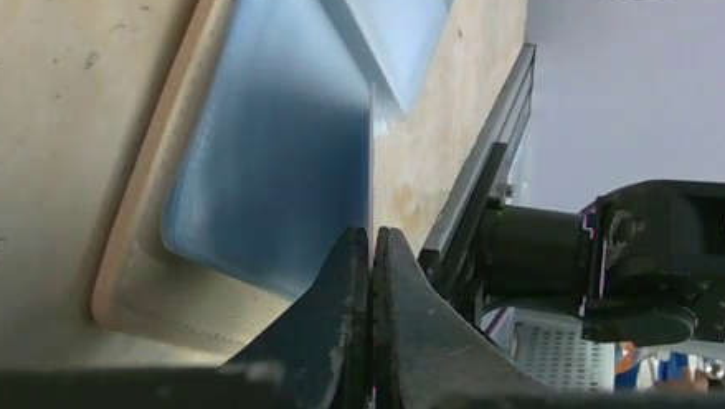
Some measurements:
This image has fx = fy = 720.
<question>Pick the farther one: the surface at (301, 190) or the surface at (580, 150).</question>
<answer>the surface at (580, 150)</answer>
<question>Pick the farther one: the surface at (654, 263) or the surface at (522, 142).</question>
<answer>the surface at (522, 142)</answer>
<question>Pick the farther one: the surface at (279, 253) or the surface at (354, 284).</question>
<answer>the surface at (279, 253)</answer>
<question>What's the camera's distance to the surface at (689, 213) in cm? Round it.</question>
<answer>39 cm</answer>
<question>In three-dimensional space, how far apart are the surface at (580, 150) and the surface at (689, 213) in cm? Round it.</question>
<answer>35 cm</answer>
